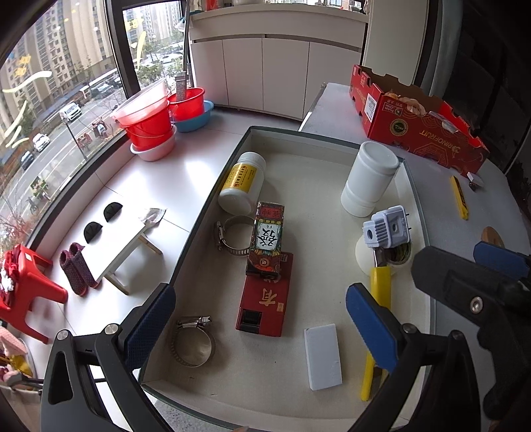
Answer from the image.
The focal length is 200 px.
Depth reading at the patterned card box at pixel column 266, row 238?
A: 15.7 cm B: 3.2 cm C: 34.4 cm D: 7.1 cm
A
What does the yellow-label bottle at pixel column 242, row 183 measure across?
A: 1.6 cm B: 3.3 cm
B
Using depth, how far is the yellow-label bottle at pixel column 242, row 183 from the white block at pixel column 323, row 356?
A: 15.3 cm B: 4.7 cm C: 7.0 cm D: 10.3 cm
A
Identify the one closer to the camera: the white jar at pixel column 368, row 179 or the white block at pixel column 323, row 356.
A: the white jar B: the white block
B
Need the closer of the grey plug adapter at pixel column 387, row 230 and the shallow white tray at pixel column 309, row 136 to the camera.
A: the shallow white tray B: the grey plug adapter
B
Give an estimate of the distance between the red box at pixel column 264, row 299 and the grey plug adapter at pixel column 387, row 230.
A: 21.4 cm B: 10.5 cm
B
